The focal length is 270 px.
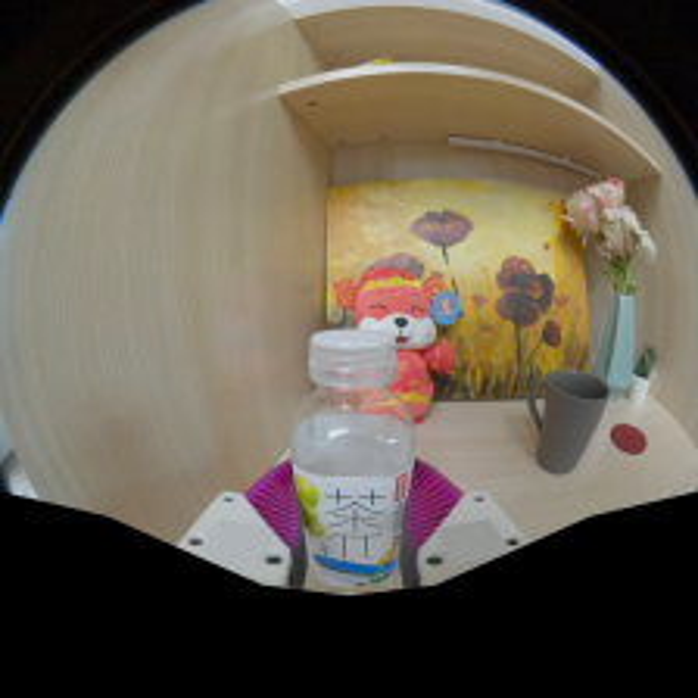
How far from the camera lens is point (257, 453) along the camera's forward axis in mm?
275

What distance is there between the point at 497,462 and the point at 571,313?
0.31m

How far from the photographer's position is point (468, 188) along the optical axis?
1.311 ft

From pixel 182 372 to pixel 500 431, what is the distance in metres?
0.39

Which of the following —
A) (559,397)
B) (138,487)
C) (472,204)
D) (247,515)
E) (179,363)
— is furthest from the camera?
(472,204)

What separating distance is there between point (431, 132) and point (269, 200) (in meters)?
0.36

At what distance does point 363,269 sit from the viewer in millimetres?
455

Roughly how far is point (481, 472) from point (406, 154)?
0.57 meters

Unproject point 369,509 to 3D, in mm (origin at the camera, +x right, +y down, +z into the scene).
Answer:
(8, 66, 97)

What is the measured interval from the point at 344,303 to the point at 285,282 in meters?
0.09

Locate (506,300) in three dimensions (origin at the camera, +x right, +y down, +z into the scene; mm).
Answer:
(260, -79, 396)

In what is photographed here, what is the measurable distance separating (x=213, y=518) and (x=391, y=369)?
91 millimetres

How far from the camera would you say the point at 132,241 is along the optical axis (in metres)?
0.12

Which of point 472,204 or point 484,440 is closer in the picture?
point 484,440

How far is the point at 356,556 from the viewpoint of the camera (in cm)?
10.2

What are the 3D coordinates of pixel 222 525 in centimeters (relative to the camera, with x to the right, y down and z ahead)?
(-4.6, 6.4, 7.5)

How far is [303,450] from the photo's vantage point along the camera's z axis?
10.0 centimetres

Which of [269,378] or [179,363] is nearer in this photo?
[179,363]

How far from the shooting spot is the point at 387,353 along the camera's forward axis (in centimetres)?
10.3

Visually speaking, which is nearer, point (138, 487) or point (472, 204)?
point (138, 487)

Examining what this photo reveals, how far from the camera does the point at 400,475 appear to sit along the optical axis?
0.10 m

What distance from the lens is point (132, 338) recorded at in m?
0.13

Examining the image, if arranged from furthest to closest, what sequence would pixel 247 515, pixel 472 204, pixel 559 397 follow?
pixel 472 204
pixel 559 397
pixel 247 515
